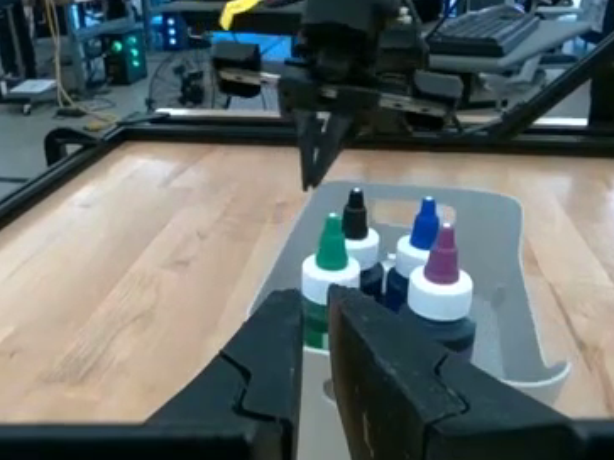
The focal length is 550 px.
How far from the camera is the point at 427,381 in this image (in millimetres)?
69

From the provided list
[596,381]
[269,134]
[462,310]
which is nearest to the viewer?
[462,310]

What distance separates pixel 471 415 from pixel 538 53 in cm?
113.0

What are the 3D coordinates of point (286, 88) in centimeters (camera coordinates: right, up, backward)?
(-1.5, 10.1, -38.9)

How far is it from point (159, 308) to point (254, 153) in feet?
1.140

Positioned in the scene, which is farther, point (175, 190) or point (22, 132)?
point (22, 132)

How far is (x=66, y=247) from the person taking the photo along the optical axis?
48.2cm

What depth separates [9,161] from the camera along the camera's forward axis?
2894 millimetres

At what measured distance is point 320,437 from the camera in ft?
0.872

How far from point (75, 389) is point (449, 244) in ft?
0.773

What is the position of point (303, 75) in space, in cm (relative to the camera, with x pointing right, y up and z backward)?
(-0.3, 11.1, -39.0)

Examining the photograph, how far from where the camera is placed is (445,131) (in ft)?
2.386

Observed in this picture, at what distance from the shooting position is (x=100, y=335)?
372mm

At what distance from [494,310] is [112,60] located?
424.0 cm

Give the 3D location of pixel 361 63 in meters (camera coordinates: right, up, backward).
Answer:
(0.037, 0.118, -0.385)

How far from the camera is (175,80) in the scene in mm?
3287

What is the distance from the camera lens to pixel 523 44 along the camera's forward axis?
3.365 feet

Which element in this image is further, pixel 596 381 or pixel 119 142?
pixel 119 142

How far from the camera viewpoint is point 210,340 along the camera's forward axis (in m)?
0.370

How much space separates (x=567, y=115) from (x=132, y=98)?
329.1cm

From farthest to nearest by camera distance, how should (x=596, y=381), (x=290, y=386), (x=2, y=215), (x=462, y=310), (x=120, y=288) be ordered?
(x=2, y=215)
(x=120, y=288)
(x=596, y=381)
(x=462, y=310)
(x=290, y=386)

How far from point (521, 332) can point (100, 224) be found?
0.388m

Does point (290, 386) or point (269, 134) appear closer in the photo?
point (290, 386)
